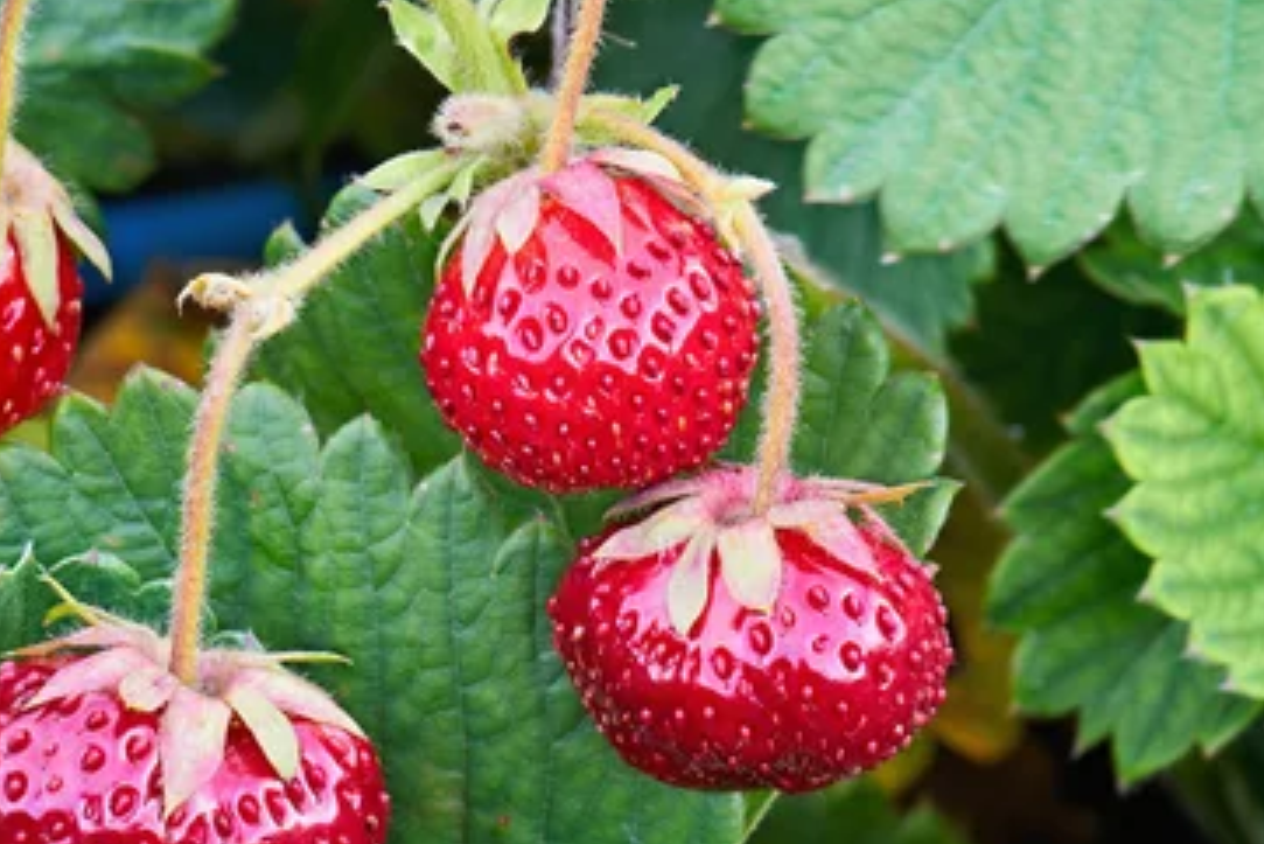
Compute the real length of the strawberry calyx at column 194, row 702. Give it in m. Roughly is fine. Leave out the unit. 0.02
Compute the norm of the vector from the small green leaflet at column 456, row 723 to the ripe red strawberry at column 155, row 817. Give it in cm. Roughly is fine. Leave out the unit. 3
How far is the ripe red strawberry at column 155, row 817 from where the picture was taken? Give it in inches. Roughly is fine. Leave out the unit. 8
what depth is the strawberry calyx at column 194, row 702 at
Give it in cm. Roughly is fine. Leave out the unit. 21
